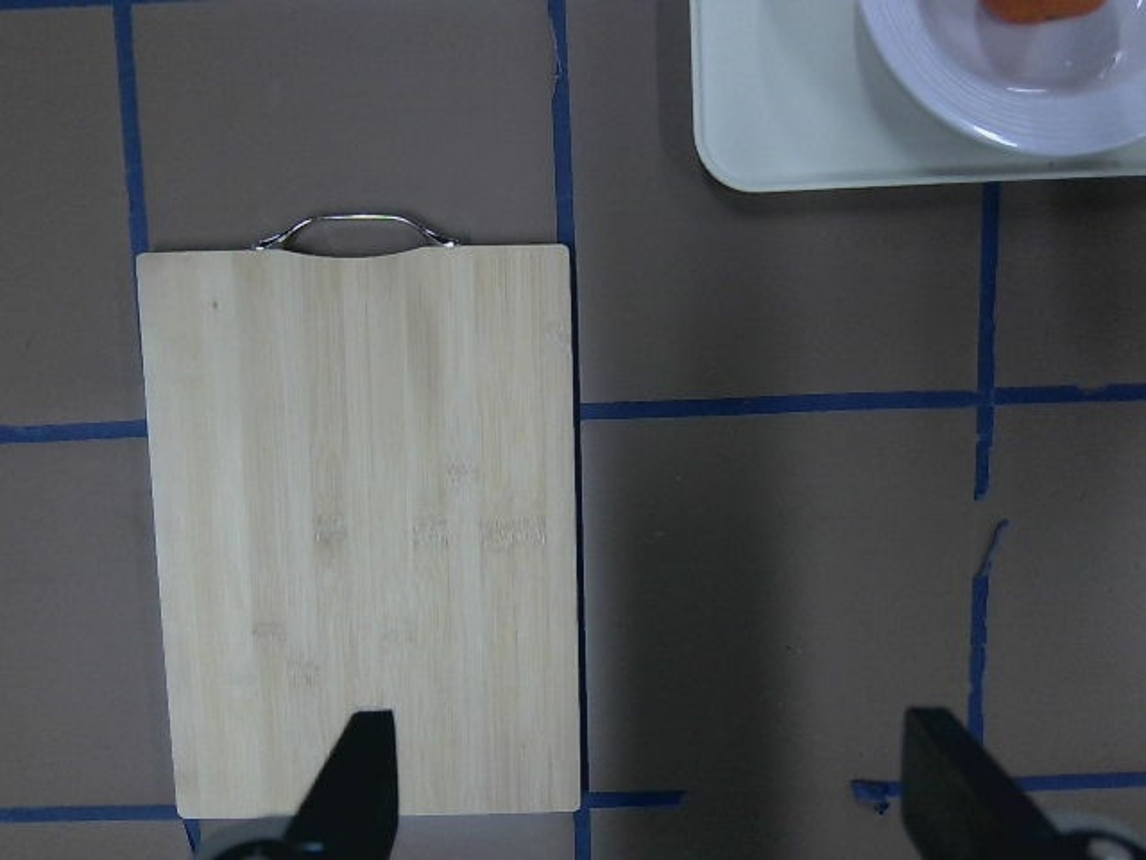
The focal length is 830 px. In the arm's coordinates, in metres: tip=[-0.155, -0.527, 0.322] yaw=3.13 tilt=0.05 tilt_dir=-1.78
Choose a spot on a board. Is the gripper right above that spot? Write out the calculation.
Board: at (359, 520)
Where the gripper would land: (598, 495)
Offset right in the image ≈ -0.137 m
Offset up in the image ≈ -0.010 m
Image right, in the arm's axes = (cos(yaw), sin(yaw)) = (cos(3.13), sin(3.13)) = (-1.000, 0.012)
Image up, in the arm's axes = (-sin(yaw), cos(yaw)) = (-0.012, -1.000)
Move = offset right · image right + offset up · image up = -0.137 · (-1.000, 0.012) + (-0.010) · (-0.012, -1.000) = (0.137, 0.008) m
New position = tip + move = (-0.155, -0.527) + (0.137, 0.008) = (-0.018, -0.519) m
Distance to move = √(0.137² + 0.008²) = 0.137 m
Lined up (within 0.02 m)? 0.137 ≥ 0.02, so no
